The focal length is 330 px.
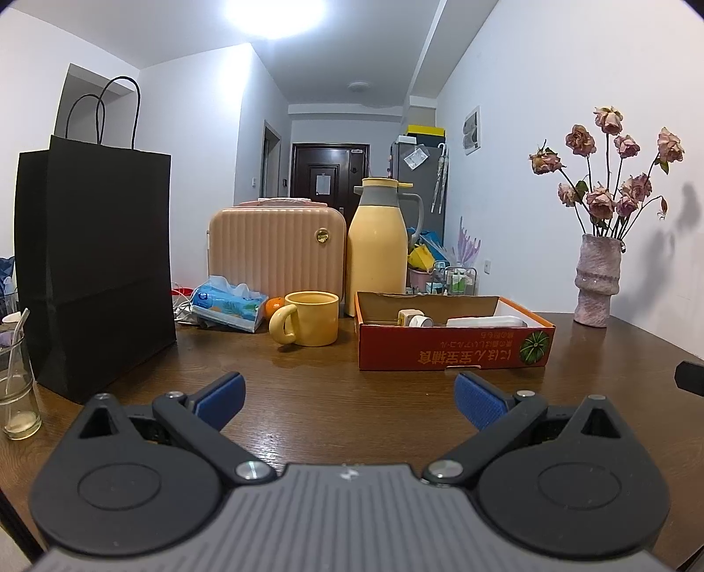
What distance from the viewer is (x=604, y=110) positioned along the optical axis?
1.629 feet

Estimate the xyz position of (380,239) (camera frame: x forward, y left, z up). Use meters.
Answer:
(0.687, -0.063, 0.115)

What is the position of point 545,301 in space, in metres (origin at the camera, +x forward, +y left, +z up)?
(1.323, -0.892, -0.034)

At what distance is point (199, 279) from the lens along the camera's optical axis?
2.85 metres

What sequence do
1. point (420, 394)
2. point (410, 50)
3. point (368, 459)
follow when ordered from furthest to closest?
point (410, 50) > point (420, 394) > point (368, 459)

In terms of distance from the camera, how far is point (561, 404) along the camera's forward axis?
36.0 cm

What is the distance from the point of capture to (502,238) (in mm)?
1827

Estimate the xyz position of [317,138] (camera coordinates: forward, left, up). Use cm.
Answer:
(460.8, 50.2, 236.7)

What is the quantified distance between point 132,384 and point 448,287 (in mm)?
2117

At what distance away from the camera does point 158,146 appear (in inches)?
101.68

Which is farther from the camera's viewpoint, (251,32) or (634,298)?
(251,32)

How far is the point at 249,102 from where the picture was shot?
8.956ft

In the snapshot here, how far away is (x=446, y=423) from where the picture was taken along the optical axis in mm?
339

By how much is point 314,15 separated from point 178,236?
2.35m

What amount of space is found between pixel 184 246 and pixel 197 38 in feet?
6.73

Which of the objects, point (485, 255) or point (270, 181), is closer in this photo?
point (485, 255)

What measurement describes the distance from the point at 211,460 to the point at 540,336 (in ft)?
1.72

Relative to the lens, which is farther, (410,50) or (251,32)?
(410,50)

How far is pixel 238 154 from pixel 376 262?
8.382 feet

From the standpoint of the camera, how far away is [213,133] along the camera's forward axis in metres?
2.57

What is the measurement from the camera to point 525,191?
1.51 m

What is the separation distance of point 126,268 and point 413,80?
372.1cm

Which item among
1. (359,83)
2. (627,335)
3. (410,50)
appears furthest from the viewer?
(359,83)
